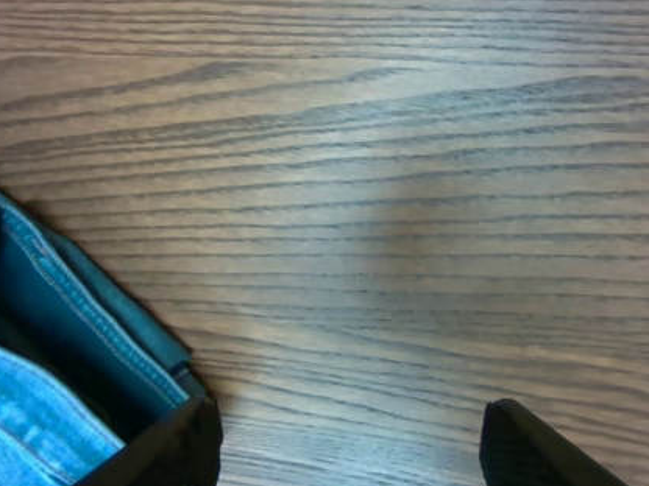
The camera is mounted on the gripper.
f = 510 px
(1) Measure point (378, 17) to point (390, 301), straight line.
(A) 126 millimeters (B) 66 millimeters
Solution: A
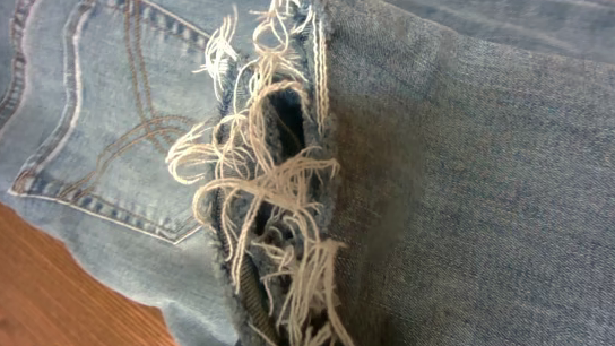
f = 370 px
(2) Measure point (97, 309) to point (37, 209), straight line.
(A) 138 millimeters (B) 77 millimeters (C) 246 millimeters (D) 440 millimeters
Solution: B
